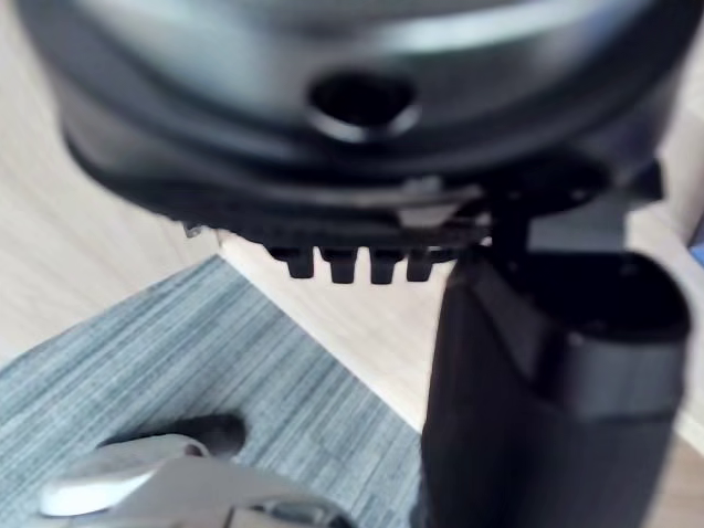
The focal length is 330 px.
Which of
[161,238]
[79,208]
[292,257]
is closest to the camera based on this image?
[292,257]

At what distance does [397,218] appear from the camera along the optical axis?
0.051 meters

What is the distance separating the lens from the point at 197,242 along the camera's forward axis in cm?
52.0

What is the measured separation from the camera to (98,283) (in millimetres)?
445

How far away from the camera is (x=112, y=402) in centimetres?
50.0

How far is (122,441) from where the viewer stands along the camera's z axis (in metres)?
0.482

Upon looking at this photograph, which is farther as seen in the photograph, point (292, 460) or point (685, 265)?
point (292, 460)

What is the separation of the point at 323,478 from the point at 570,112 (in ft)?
1.956

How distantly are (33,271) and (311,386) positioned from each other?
394 millimetres

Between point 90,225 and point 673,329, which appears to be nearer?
point 673,329

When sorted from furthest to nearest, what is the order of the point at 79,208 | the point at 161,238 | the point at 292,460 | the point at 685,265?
1. the point at 292,460
2. the point at 161,238
3. the point at 79,208
4. the point at 685,265

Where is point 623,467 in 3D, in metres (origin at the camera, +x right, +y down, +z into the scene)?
(0.033, 0.025, 0.036)

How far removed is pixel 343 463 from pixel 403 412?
0.129 meters

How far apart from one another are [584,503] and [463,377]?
0.020 meters

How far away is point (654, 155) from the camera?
51 millimetres

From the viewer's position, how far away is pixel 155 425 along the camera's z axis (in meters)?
0.497

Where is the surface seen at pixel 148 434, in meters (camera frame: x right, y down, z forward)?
(-0.305, 0.258, 0.491)

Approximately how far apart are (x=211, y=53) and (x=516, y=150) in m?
0.042

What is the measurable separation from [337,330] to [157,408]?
0.982 feet

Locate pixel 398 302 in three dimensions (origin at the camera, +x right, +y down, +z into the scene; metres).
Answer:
(0.083, 0.071, 0.576)

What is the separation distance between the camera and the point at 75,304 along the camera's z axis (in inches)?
17.65

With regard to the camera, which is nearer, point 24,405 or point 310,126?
point 310,126

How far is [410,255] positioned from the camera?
0.309 ft
